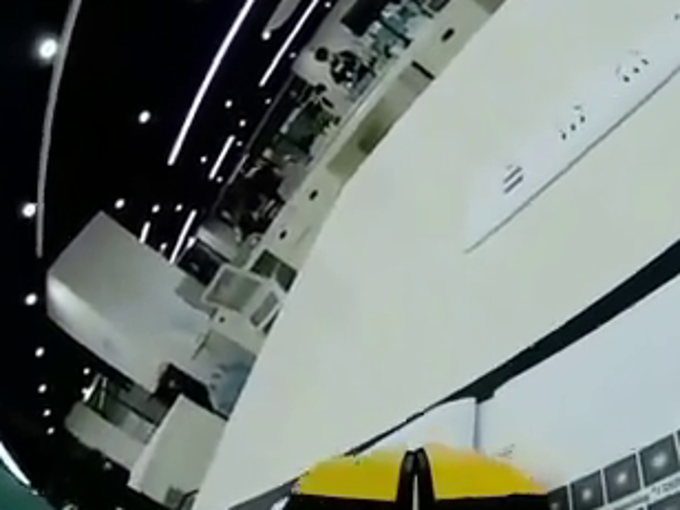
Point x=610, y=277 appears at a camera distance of 13.3cm.
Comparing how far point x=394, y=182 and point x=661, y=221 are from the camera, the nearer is point x=661, y=221.
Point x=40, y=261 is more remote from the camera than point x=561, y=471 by 399.6cm.
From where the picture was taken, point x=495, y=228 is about 23.7cm away.
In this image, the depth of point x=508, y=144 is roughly 29.1cm.
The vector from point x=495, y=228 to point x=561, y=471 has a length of 15.7cm.
